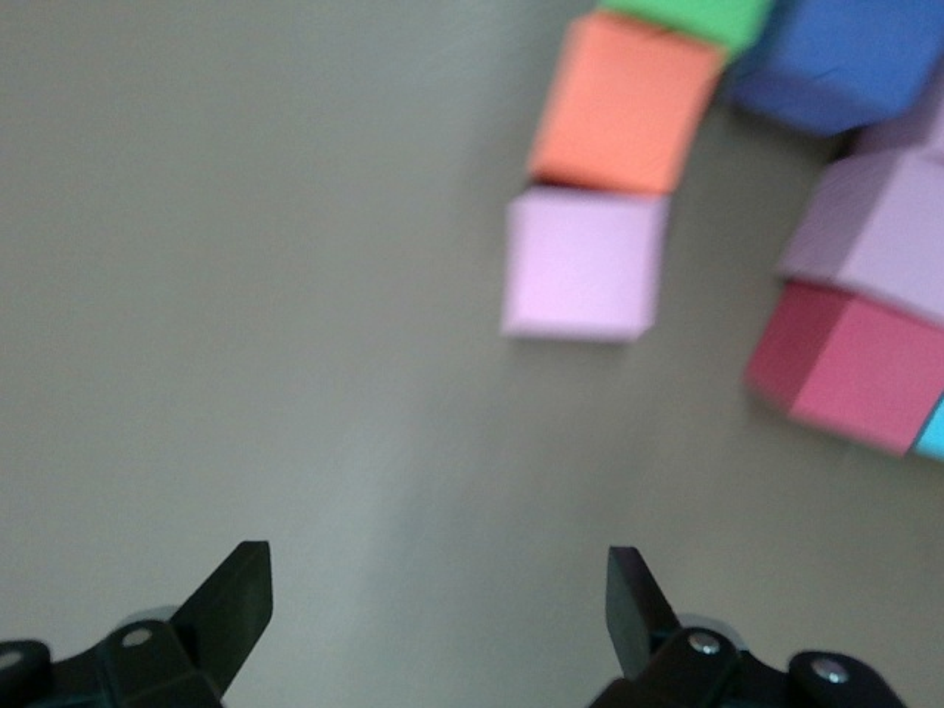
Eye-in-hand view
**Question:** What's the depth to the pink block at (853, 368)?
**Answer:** Approx. 0.262 m.

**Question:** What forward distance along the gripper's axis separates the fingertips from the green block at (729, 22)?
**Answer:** Approx. 0.087 m.

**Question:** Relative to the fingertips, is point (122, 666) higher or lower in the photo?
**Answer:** Lower.

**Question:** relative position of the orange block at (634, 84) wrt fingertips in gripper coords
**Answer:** 0.077 m right, then 0.172 m up, then 0.092 m forward.

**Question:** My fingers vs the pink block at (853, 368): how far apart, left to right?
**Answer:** 0.184 m right.

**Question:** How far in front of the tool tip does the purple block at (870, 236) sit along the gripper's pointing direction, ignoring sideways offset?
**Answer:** Approx. 0.094 m.

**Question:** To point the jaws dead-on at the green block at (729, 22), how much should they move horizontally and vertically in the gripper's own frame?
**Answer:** 0.114 m right, then 0.195 m up.

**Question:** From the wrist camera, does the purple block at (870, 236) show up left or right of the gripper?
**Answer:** Right.

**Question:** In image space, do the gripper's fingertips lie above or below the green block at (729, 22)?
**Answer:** Below.

